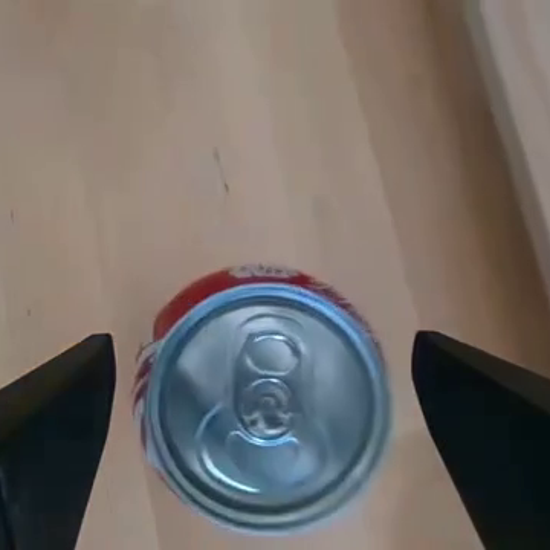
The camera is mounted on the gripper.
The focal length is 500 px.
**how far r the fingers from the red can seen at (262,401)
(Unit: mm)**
11 millimeters.

